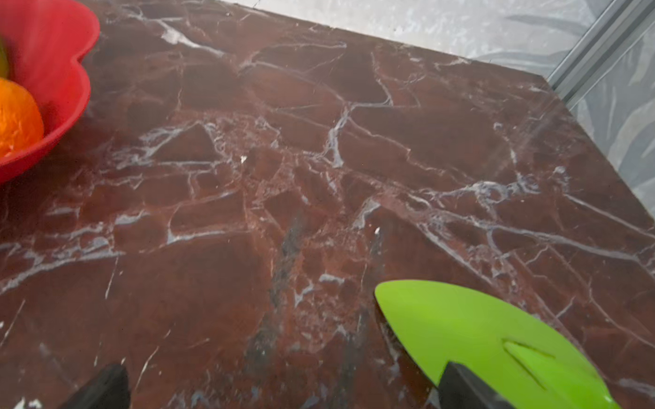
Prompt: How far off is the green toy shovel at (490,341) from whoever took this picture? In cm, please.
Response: Depth: 16.7 cm.

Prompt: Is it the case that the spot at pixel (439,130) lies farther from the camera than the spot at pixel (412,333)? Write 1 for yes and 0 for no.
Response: 1

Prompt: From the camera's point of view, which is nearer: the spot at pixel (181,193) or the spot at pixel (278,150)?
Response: The nearer one is the spot at pixel (181,193).

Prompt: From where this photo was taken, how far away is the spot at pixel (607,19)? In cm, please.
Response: I'd estimate 41.1 cm.

